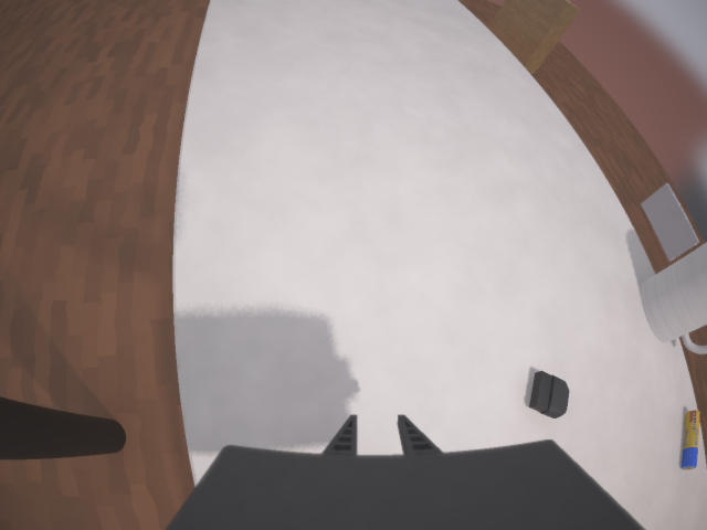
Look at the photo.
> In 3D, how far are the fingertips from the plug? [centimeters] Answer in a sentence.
Right now, the plug is 14.0 centimetres from the gripper tips.
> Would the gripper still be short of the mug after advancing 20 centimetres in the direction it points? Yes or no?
no
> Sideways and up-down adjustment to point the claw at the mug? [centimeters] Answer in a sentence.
For the TCP to aim directly at the mug, the required in-plane correction is 34.0 centimetres to the right and 3.0 centimetres up.
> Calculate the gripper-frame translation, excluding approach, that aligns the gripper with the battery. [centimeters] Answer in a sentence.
The end effector points straight at the battery after shifting 37.5 centimetres to the right and 13.2 centimetres down.
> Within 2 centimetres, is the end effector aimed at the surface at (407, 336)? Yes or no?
no
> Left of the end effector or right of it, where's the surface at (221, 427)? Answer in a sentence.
Relative to my fingers, the surface at (221, 427) is on my left.
